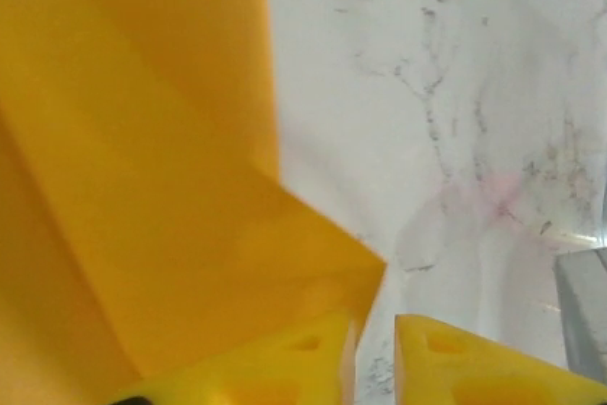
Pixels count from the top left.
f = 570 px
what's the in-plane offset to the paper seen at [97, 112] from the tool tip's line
50 millimeters to the left and 32 millimeters up.
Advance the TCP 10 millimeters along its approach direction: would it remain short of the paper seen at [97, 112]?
Yes.
